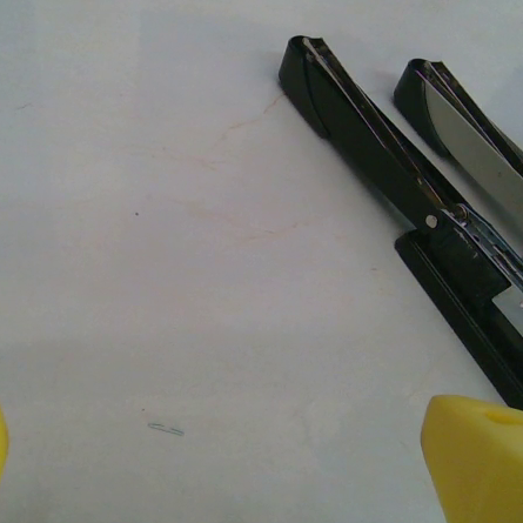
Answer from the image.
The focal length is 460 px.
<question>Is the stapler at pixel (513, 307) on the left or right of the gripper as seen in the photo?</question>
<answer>right</answer>
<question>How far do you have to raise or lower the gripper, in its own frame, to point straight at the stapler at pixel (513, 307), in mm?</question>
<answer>down 30</answer>
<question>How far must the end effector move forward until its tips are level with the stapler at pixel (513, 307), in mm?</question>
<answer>89</answer>
